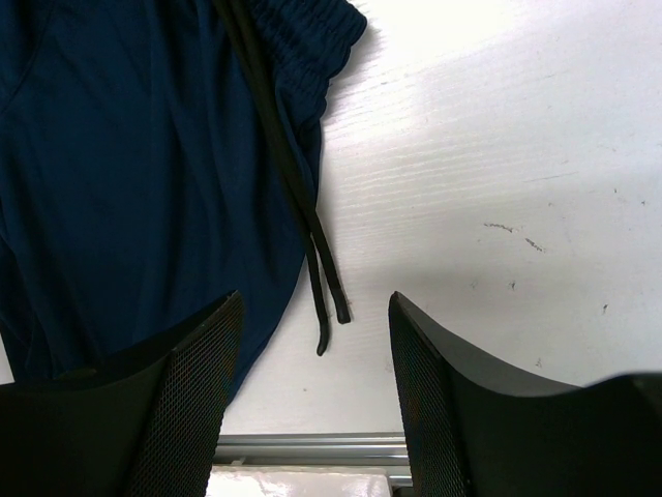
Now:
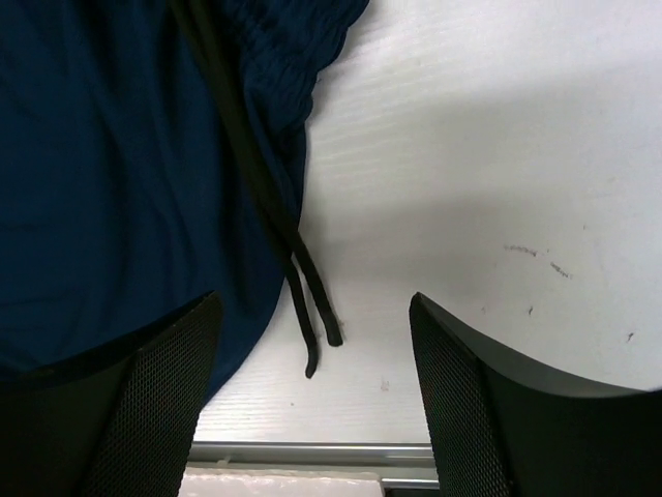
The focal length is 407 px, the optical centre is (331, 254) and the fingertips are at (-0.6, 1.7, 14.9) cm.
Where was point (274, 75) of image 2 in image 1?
[297, 77]
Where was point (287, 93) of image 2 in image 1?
[306, 92]
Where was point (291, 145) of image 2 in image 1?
[309, 138]
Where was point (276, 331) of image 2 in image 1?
[296, 308]
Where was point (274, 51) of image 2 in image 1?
[298, 61]
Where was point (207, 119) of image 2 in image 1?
[247, 116]
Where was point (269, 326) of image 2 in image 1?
[289, 306]
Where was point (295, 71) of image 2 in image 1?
[312, 74]
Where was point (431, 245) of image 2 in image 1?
[423, 224]
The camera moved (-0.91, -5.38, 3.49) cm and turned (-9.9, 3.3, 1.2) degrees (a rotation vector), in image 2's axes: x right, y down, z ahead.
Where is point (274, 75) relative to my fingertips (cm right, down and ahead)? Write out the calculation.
Match in image 1: (297, 77)
Lens distortion: small
Without the rotation = (297, 77) rotated by (9.9, -3.3, -1.2) degrees = (264, -15)
Parallax in y = -15 - 75 = -90 px
Pixels from centre = -15 - 254 = -269 px
Depth = (focal length · move down - pixels from centre · move ahead) / parallax = (407 · (-5.38) - (-269) · 3.49) / (-90) = (-2189.66 - (-938.81)) / (-90) = -1250.85 / (-90) = 13.9 cm
Right of the camera = (x - centre x) · depth / focal length = (274 - 331) · 13.9 / 407 = -1.9 cm
Down from the camera = (y - centre y) · depth / focal length = (75 - 254) · 13.9 / 407 = -6.1 cm
Offset = (right, down, depth) - fingertips = (-1.9, -6.1, 13.9) - (-0.6, 1.7, 14.9) = (-1.3, -7.8, -1.0) cm
Between the fingers? no
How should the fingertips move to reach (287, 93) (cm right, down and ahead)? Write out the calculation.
Match in image 1: (306, 92)
Lens distortion: small
Without the rotation = (306, 92) rotated by (9.9, -3.3, -1.2) degrees = (274, 3)
Parallax in y = 3 - 93 = -90 px
Pixels from centre = 3 - 254 = -251 px
Depth = (focal length · move down - pixels from centre · move ahead) / parallax = (407 · (-5.38) - (-251) · 3.49) / (-90) = (-2189.66 - (-875.99)) / (-90) = -1313.67 / (-90) = 14.6 cm
Right of the camera = (x - centre x) · depth / focal length = (287 - 331) · 14.6 / 407 = -1.6 cm
Down from the camera = (y - centre y) · depth / focal length = (93 - 254) · 14.6 / 407 = -5.8 cm
Offset = (right, down, depth) - fingertips = (-1.6, -5.8, 14.6) - (-0.6, 1.7, 14.9) = (-1.0, -7.5, -0.3) cm
Between the fingers? no
